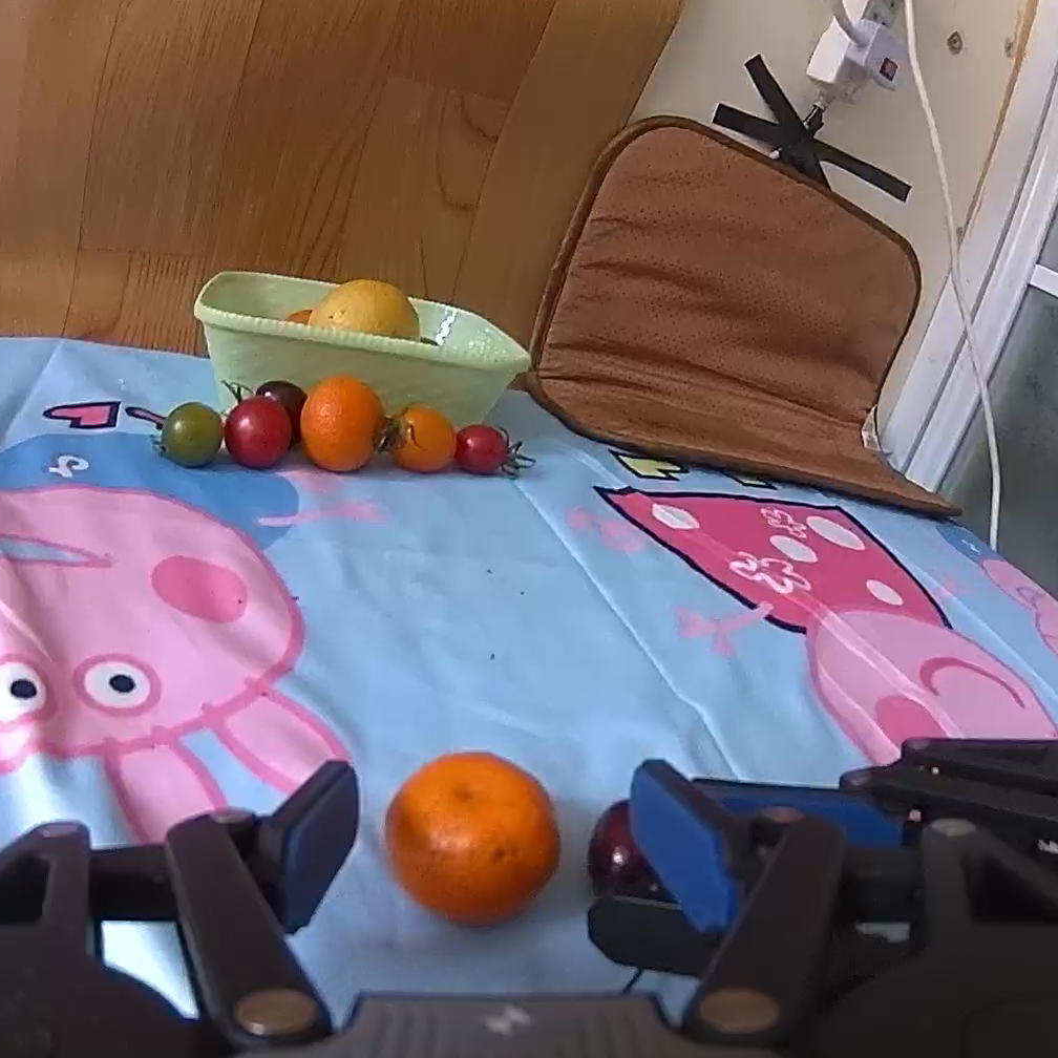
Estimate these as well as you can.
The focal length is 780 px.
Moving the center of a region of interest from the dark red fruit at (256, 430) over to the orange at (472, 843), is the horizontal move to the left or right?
right
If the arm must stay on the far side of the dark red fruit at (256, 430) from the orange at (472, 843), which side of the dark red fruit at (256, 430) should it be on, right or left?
left
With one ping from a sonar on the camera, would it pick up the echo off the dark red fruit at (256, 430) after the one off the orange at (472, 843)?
yes
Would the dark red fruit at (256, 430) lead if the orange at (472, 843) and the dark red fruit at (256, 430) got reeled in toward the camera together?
no
